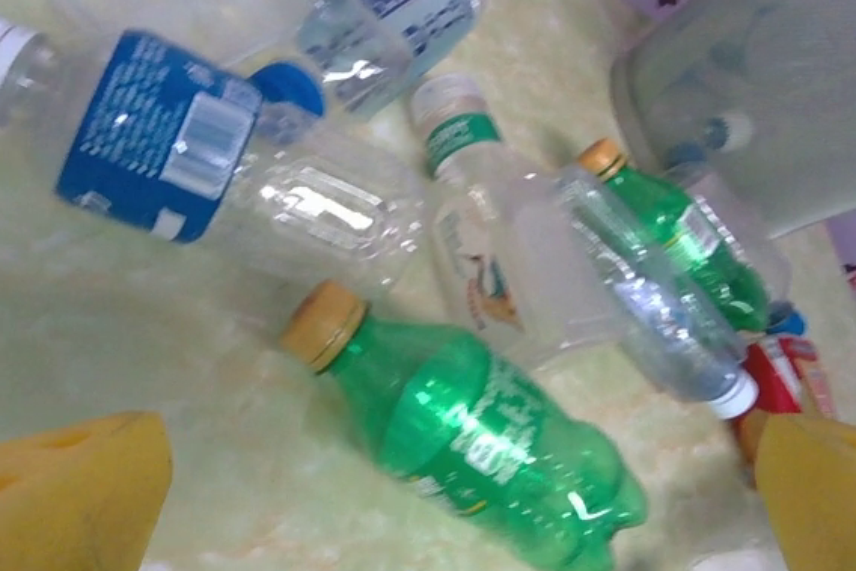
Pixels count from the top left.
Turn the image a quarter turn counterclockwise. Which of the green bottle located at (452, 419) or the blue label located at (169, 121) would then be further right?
The green bottle.

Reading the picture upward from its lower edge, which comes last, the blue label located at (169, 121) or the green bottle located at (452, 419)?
The blue label.

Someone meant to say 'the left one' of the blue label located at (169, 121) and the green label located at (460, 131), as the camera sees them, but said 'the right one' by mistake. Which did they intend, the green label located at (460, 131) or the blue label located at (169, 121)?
The blue label.

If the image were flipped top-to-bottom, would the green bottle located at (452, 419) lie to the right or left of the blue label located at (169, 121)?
Right.

